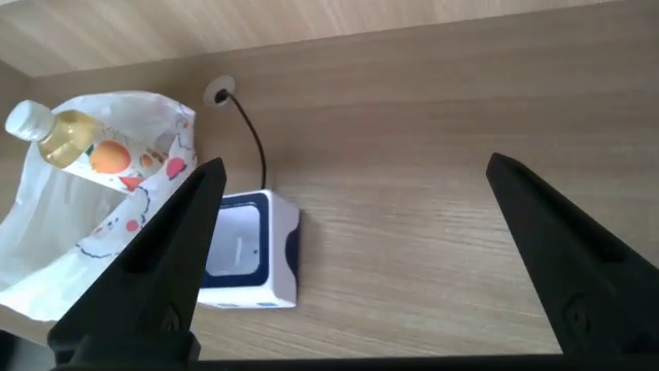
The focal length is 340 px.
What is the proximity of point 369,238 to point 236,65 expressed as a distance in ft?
1.191

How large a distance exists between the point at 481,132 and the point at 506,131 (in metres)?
0.023

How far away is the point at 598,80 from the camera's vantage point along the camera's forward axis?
0.332 meters

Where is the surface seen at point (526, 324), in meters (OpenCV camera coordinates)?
(0.160, 0.114, 0.269)

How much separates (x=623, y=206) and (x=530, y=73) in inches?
6.41

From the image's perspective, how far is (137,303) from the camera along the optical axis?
0.221 ft

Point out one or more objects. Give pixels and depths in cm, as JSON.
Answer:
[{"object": "scanner", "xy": [247, 263], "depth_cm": 31.1}]

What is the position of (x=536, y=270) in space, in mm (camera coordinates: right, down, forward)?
(57, 24, 91)

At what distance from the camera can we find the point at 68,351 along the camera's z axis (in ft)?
0.199

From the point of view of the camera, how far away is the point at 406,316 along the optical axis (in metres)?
0.301

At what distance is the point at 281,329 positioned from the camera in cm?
33.2

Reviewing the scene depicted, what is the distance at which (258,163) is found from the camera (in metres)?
0.432

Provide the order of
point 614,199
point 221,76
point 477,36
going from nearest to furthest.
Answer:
point 614,199, point 477,36, point 221,76

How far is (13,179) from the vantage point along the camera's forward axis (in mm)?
607

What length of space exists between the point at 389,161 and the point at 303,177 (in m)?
0.104

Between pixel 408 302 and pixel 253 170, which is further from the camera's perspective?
pixel 253 170

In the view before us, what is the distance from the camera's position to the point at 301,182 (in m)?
0.399

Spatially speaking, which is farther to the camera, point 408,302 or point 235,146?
point 235,146
